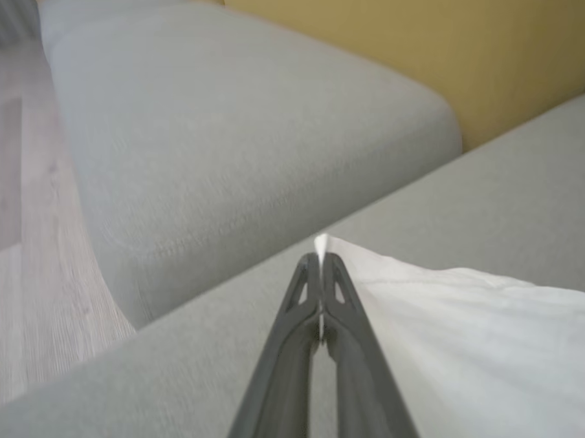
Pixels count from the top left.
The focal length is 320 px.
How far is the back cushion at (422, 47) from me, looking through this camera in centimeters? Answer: 55.3
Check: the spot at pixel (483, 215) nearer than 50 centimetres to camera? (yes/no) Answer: yes
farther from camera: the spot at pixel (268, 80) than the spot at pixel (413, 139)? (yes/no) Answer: yes
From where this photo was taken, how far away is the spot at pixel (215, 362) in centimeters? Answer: 20.8
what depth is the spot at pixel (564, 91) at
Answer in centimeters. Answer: 52.4
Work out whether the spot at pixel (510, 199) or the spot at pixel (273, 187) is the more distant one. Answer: spot at pixel (273, 187)
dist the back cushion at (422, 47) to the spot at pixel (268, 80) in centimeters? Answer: 27.9
